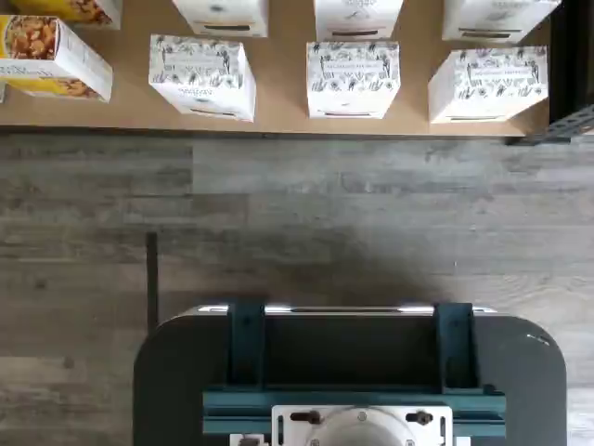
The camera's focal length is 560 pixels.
point (532, 98) camera range:
738 millimeters.
viewer distance to the dark mount at (352, 371):
649 millimeters.
pixel of the tan board:
(278, 108)
lens-to-point (504, 54) distance:
721 millimeters.
